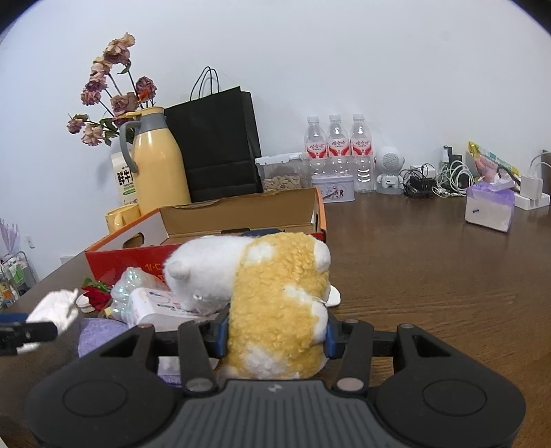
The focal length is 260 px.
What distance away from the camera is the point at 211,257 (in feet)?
0.48

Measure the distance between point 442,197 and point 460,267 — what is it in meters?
0.39

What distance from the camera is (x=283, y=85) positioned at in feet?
2.04

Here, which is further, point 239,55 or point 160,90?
point 160,90

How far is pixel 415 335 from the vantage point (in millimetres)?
80

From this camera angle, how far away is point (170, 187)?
0.56m

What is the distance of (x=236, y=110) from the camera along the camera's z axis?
0.57 m

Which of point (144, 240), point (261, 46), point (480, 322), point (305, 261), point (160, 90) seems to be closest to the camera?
point (305, 261)

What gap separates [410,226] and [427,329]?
269 mm

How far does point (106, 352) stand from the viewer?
0.07m

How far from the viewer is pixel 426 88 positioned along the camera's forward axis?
544 millimetres

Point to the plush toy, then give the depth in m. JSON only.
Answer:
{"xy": [268, 296], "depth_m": 0.113}

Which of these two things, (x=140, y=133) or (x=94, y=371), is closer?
(x=94, y=371)

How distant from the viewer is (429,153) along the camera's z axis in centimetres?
62.8

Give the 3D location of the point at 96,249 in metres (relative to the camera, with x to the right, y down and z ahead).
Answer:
(-0.264, 0.001, 0.308)

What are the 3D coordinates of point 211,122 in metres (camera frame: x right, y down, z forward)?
(-0.171, -0.332, 0.598)

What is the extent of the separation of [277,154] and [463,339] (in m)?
0.67

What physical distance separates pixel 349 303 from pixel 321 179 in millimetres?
416
